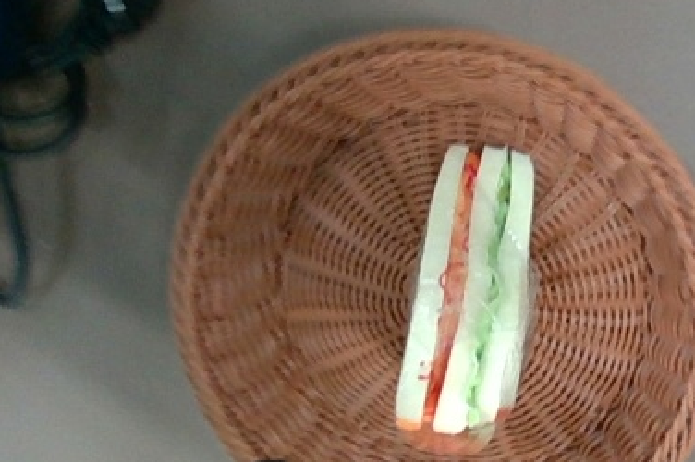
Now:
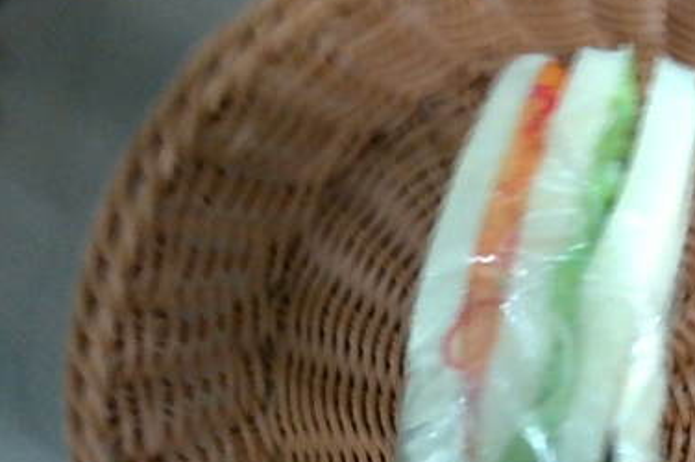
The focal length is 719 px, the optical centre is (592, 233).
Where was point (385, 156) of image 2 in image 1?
[347, 152]
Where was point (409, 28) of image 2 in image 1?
[360, 89]
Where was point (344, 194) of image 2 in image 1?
[324, 173]
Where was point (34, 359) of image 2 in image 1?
[131, 264]
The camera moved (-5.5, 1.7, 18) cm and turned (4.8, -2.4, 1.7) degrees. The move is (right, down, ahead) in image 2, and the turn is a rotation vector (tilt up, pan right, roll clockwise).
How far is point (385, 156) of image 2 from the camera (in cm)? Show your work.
Match in image 1: (347, 152)
Lens distortion: small
With the camera's turn undone = (347, 152) rotated by (-4.8, 2.4, -1.7) degrees = (380, 220)
Shift in y = 220 − 156 = 64 px
Pixels from centre = 220 − 233 = -13 px
Depth = (focal length × move down − pixels from centre × move ahead) / shift = (719 × 1.7 − (-13) × 18) / 64 = (1222.3 − (-234)) / 64 = 1456.3 / 64 = 22.8 cm
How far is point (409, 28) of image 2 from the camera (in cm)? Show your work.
Match in image 1: (360, 89)
Lens distortion: small
With the camera's turn undone = (360, 89) rotated by (-4.8, 2.4, -1.7) degrees = (392, 158)
Shift in y = 158 − 28 = 130 px
Pixels from centre = 158 − 233 = -75 px
Depth = (focal length × move down − pixels from centre × move ahead) / shift = (719 × 1.7 − (-75) × 18) / 130 = (1222.3 − (-1350)) / 130 = 2572.3 / 130 = 19.8 cm
